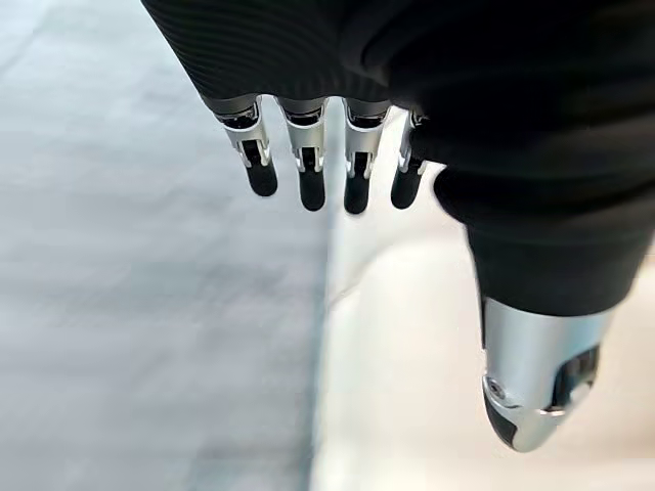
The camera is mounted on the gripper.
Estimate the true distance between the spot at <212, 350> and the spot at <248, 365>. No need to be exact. 3 inches.
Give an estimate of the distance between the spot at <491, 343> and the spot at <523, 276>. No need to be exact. 2 inches.
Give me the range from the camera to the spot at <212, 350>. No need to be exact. 22 inches.
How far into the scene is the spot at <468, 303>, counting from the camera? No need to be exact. 11 inches.
